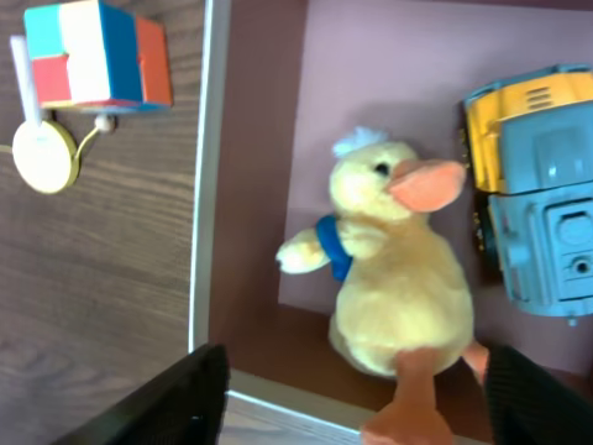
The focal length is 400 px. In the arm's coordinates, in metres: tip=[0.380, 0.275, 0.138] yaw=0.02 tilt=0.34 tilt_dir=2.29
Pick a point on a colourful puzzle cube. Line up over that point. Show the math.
Colourful puzzle cube: pixel (96, 45)
Spot straight below the gripper: (390, 273)
Offset right in the image ≈ -0.160 m
Offset up in the image ≈ 0.104 m
Image right, in the arm's axes = (cos(yaw), sin(yaw)) = (cos(0.02), sin(0.02)) = (1.000, 0.020)
Image up, in the arm's axes = (-sin(yaw), cos(yaw)) = (-0.020, 1.000)
Move = offset right × image right + offset up × image up = -0.160 × (1.000, 0.020) + 0.104 × (-0.020, 1.000) = (-0.162, 0.101) m
Goal = tip + move = (0.380, 0.275) + (-0.162, 0.101) = (0.218, 0.376) m
Distance to move = √((-0.162)² + 0.101²) = 0.191 m
Already lined up (within 0.02 m)? 0.191 ≥ 0.02, so no
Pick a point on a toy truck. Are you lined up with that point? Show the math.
Toy truck: pixel (560, 234)
Spot straight below the gripper: (390, 273)
Offset right in the image ≈ 0.062 m
Offset up in the image ≈ 0.021 m
Image right, in the arm's axes = (cos(yaw), sin(yaw)) = (cos(0.02), sin(0.02)) = (1.000, 0.020)
Image up, in the arm's axes = (-sin(yaw), cos(yaw)) = (-0.020, 1.000)
Move = offset right × image right + offset up × image up = 0.062 × (1.000, 0.020) + 0.021 × (-0.020, 1.000) = (0.062, 0.022) m
Goal = tip + move = (0.380, 0.275) + (0.062, 0.022) = (0.442, 0.297) m
Distance to move = √(0.062² + 0.022²) = 0.066 m
Lined up (within 0.02 m)? 0.066 ≥ 0.02, so no
